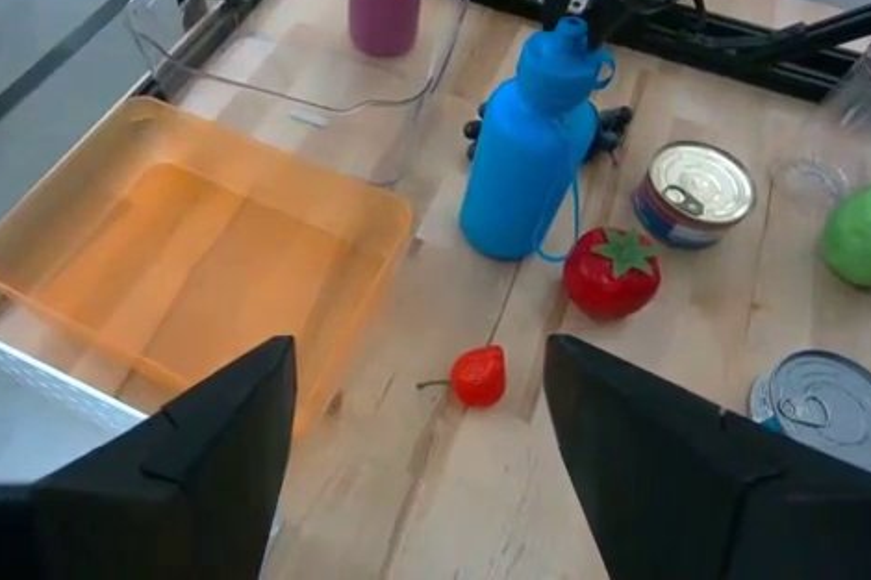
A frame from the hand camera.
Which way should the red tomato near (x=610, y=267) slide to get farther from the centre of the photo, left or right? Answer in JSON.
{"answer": "right"}

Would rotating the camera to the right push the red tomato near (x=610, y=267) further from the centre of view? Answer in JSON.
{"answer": "no"}

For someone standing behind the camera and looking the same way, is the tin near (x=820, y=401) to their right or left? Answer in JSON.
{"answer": "right"}

